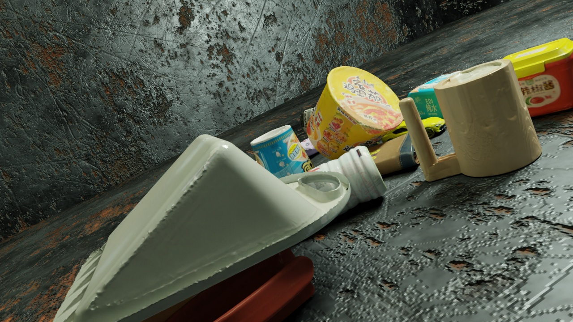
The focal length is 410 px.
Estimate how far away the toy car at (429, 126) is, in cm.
67.1
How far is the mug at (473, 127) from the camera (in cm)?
45.6
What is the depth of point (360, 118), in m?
0.62
